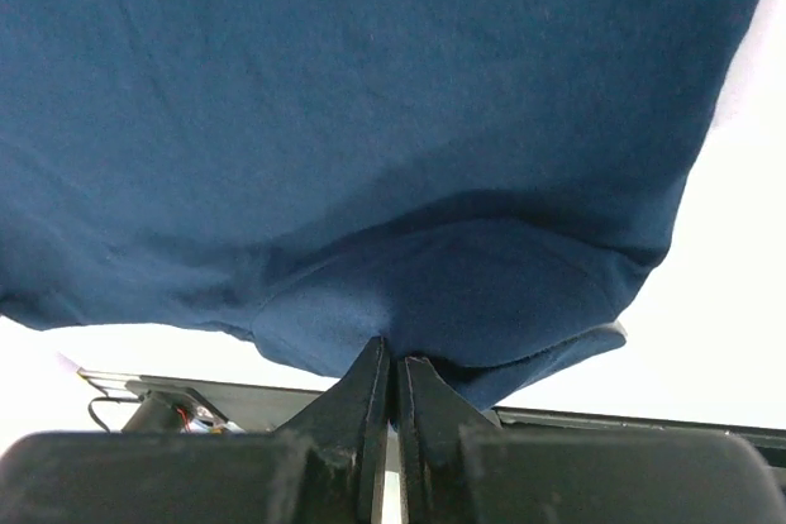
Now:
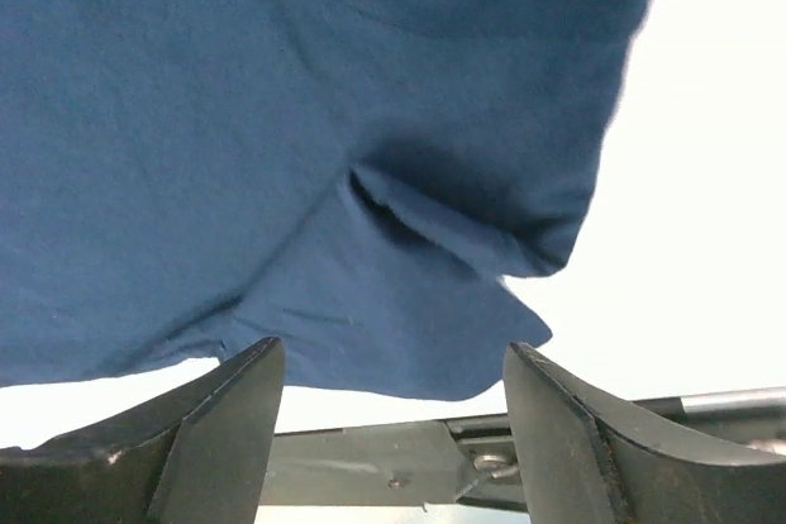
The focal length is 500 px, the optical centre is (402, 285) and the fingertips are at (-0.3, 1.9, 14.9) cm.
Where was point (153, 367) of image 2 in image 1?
[192, 328]
